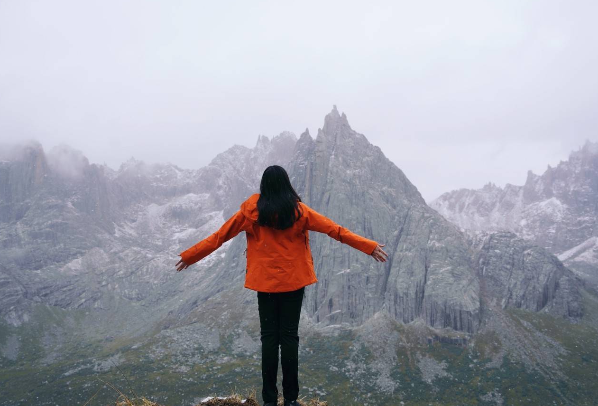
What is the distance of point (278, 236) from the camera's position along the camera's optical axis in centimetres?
978

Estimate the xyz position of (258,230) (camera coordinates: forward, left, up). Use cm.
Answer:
(997, 100, -68)

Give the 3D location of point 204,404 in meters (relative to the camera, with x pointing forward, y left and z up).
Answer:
(9.37, 2.17, -4.64)

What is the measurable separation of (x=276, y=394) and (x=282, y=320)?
174 centimetres

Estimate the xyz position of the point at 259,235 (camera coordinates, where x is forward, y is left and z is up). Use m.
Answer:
(9.94, 0.96, -0.81)

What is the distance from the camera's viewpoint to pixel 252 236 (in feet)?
33.1

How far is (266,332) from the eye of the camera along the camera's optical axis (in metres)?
9.82

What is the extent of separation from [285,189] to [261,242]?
4.61 ft

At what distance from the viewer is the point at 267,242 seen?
979cm

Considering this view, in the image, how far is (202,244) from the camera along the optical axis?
972cm

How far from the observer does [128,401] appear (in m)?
8.38

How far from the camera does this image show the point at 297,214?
967 cm

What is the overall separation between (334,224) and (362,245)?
32.3 inches

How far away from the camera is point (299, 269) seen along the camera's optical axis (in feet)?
31.9

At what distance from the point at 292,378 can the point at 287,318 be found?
139 centimetres

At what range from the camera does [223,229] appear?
9.64m

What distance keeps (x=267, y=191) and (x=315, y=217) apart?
52.2 inches

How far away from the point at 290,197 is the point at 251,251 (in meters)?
1.66
